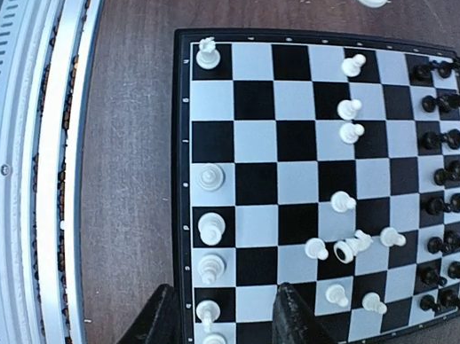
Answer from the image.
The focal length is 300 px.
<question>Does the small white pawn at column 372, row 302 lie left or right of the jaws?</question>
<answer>right</answer>
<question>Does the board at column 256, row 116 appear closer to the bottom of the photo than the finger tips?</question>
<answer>no</answer>
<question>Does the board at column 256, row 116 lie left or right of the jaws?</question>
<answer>right</answer>
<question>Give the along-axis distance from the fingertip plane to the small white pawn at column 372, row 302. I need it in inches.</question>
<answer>around 2.5in</answer>
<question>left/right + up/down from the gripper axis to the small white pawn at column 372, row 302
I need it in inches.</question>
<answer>right 4.8in / down 4.6in</answer>
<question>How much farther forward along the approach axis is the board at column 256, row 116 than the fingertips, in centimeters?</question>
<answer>around 14.9cm</answer>
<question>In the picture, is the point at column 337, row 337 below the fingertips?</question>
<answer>yes</answer>
